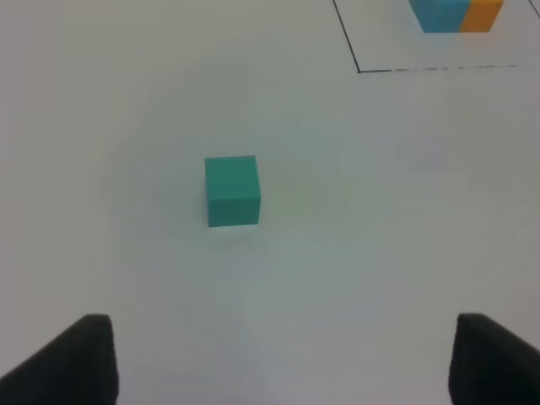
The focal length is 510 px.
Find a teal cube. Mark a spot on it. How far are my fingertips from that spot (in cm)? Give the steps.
Where the fingertips would meet: pixel (288, 330), depth ≈ 12.4 cm
Teal cube: pixel (232, 191), depth ≈ 38.1 cm
Ahead = object depth - fingertip depth = 38.1 - 12.4 = 25.7 cm
Right of the fingertips ≈ -3.5 cm
Down from the fingertips ≈ -4.1 cm
Total distance = sqrt(ahead^2 + right^2 + down^2) = sqrt(25.7^2 + (-3.5)^2 + (-4.1)^2) = 26.3 cm
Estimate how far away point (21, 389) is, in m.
0.087
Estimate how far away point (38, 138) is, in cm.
43.7
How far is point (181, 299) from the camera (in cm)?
36.4
